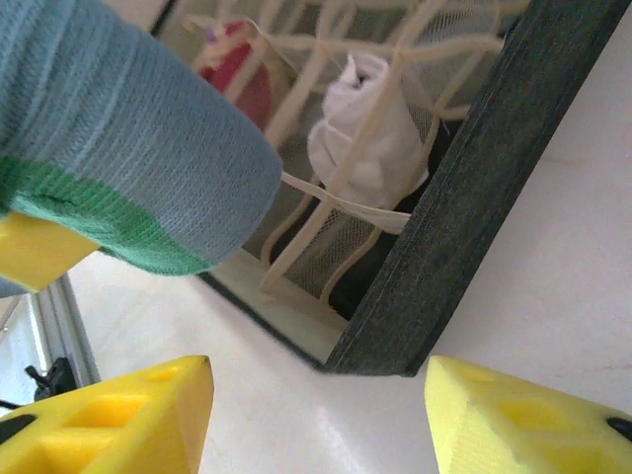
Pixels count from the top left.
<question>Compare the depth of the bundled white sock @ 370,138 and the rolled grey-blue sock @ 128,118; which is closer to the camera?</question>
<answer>The rolled grey-blue sock.</answer>
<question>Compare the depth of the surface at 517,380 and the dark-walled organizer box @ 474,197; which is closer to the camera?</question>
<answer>The surface at 517,380.</answer>
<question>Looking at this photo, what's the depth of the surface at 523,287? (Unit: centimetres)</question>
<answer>21.5 cm.</answer>
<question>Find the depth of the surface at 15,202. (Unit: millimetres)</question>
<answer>93 mm.</answer>
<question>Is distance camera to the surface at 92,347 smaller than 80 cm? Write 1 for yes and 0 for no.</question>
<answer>1</answer>
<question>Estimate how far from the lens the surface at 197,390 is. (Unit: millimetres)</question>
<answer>84 mm.</answer>
